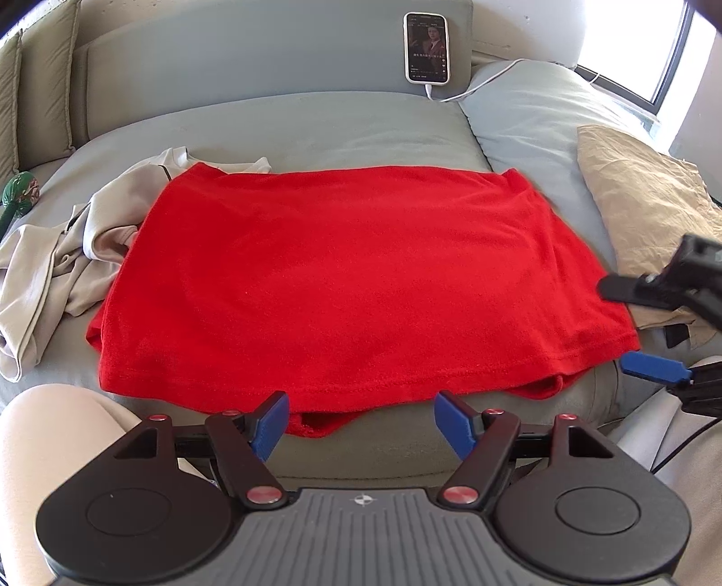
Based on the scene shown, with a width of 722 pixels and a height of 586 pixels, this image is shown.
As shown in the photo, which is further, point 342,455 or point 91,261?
point 91,261

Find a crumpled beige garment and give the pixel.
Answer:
(58, 257)

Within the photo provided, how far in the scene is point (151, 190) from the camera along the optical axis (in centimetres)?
25.1

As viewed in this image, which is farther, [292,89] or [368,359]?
[292,89]

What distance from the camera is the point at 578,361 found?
199 mm

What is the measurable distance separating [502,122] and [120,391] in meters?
0.563

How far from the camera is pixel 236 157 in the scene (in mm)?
374

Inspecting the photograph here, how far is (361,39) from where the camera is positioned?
1.547 feet

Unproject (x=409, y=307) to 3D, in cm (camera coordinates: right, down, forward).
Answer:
(2.8, -0.5, 21.1)

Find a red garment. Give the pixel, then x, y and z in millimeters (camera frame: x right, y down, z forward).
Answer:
(352,280), at (-8, -24, 222)

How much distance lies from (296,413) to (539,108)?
535mm

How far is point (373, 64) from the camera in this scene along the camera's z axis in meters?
0.501

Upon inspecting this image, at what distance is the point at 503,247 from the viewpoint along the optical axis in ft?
0.837

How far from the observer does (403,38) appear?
467 mm

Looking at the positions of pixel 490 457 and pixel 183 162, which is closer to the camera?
pixel 490 457

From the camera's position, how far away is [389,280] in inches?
8.76

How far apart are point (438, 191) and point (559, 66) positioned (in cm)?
57.2

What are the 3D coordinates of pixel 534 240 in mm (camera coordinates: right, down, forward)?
(153, -68, 271)

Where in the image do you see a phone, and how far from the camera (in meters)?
(427,48), 0.470 meters

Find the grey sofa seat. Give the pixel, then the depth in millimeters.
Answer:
(343, 122), 435 millimeters

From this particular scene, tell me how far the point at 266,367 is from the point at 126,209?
0.184 m
